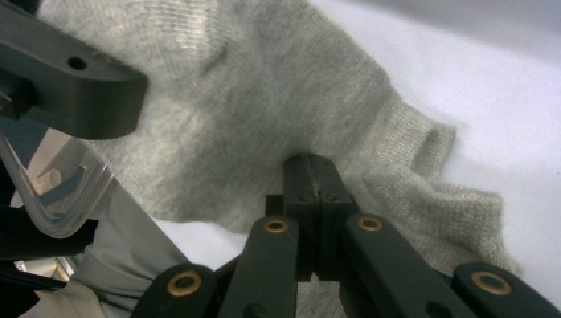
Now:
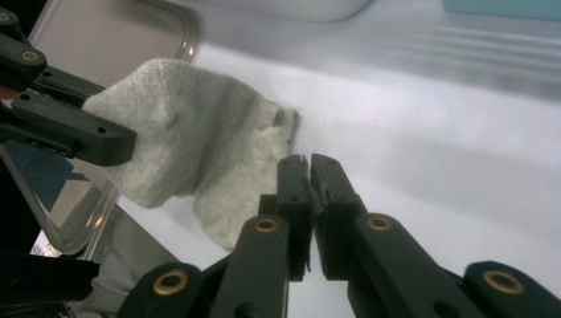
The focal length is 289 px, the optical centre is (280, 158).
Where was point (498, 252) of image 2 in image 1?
out of view
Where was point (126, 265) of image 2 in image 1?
[126, 242]
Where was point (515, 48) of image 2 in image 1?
out of view
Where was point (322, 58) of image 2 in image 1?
[472, 15]
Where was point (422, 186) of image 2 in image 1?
out of view
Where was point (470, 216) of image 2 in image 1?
out of view
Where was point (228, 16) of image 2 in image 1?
out of view
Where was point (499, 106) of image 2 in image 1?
out of view
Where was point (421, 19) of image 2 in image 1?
out of view
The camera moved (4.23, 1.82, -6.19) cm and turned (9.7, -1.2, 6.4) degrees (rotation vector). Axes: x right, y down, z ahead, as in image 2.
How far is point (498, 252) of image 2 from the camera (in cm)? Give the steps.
Match in image 1: out of view, so can't triangulate
Estimated depth ≈ 11.3 cm
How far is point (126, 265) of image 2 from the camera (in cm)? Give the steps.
Match in image 1: (126, 242)
Lens distortion: small
Corrected for the turn = (126, 242) rotated by (-9.7, 1.2, -6.4) degrees = (137, 315)
Parallax in y = 315 - 265 = 50 px
Pixels from centre = 315 - 158 = 157 px
Depth = (focal length * move down - pixels from centre * move ahead) / parallax = (289 * 1.82 - 157 * (-6.19)) / 50 = (525.98 - (-971.83)) / 50 = 1497.81 / 50 = 30.0 cm
